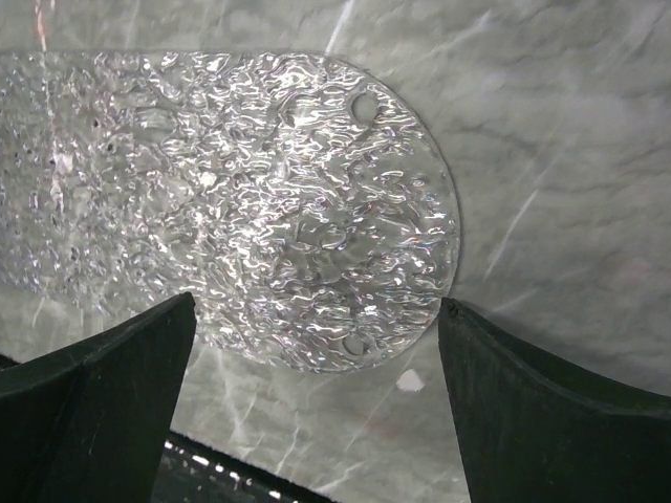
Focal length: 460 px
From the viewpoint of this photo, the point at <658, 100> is 114 millimeters away.
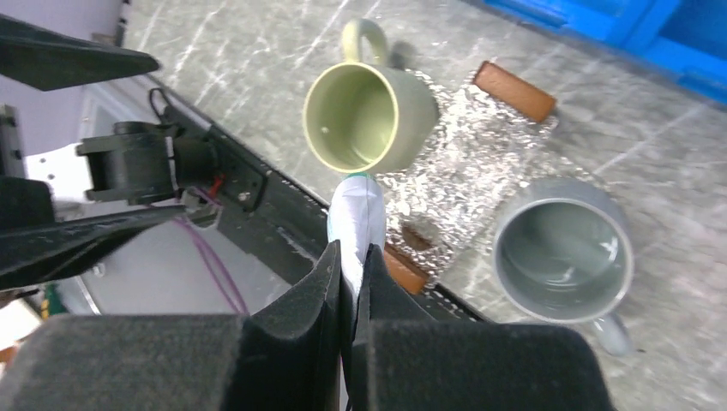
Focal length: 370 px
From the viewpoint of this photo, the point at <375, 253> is 128 millimeters away.
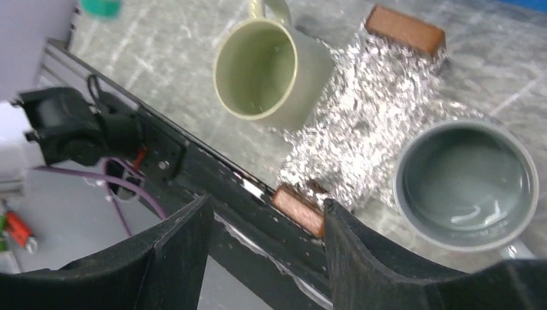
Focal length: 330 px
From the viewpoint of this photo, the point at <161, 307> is 85 millimeters away.
